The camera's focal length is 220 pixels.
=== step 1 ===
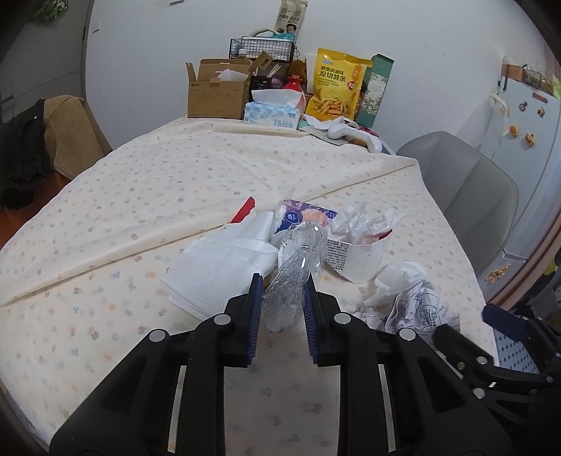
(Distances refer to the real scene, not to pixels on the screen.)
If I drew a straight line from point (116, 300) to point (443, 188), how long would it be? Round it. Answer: approx. 81 centimetres
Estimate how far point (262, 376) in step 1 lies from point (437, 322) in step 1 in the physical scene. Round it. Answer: approx. 13 centimetres
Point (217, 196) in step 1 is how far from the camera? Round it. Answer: approx. 26 centimetres
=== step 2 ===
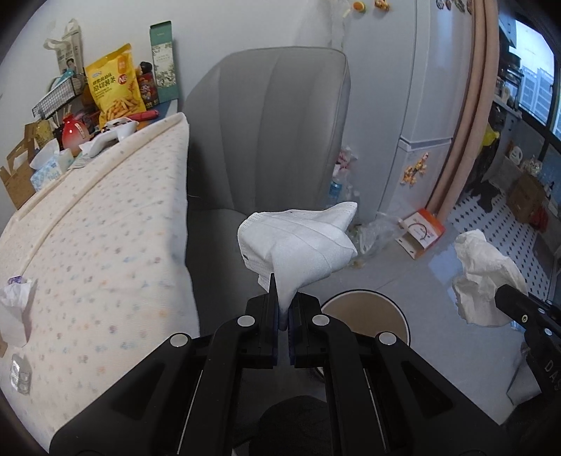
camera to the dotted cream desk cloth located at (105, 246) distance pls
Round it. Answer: approx. 18 centimetres
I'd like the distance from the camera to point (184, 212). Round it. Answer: approx. 25 centimetres
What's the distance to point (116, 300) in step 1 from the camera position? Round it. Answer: approx. 14 centimetres
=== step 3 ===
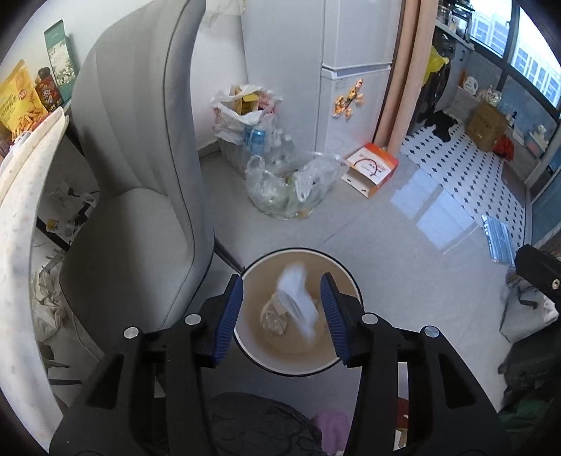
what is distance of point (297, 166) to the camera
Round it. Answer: approx. 94 centimetres
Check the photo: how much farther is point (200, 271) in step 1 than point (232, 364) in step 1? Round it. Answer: approx. 11 centimetres
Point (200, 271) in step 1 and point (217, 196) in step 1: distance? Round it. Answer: approx. 12 centimetres
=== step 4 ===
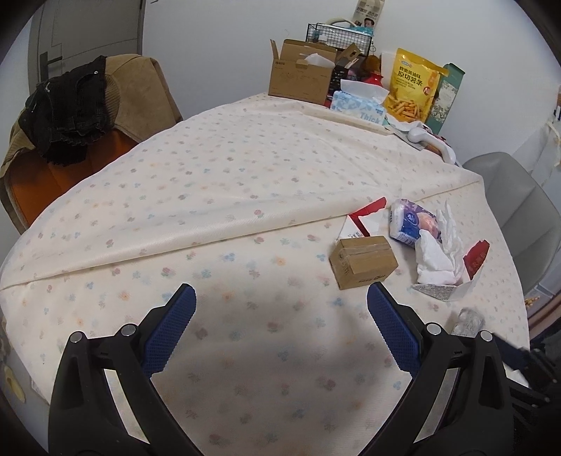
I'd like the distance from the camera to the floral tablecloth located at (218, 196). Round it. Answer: approx. 21 centimetres
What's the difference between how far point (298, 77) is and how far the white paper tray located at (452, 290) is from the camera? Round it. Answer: approx. 33 centimetres
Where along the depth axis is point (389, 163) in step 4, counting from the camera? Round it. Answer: approx. 33 centimetres
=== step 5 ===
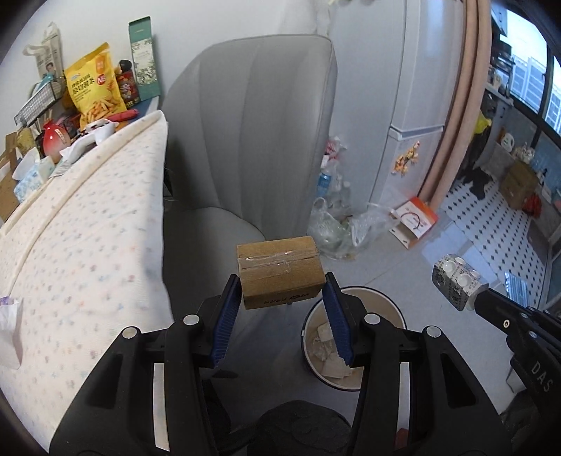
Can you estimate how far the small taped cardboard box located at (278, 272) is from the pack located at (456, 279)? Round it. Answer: approx. 12 centimetres
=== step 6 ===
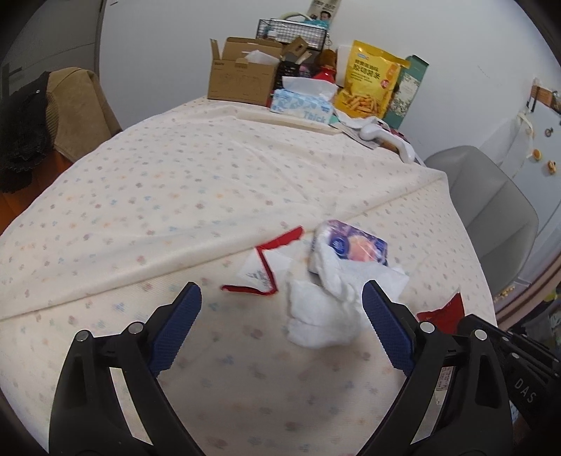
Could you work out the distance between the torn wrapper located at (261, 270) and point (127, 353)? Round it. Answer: approx. 13 centimetres
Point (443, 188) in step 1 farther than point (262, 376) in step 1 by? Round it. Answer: approx. 43 centimetres
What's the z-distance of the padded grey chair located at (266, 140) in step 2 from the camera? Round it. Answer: approx. 46 centimetres
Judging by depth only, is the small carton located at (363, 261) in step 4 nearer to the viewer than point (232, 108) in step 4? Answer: yes
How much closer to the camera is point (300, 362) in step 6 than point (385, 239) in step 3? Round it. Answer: 76 centimetres
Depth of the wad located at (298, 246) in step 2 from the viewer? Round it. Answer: approx. 11 centimetres
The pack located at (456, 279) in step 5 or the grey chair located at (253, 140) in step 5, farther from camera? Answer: the grey chair
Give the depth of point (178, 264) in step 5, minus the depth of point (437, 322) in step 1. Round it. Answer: 38 centimetres
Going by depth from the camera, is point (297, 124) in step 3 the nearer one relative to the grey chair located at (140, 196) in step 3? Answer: no
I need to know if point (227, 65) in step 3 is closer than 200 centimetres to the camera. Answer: yes
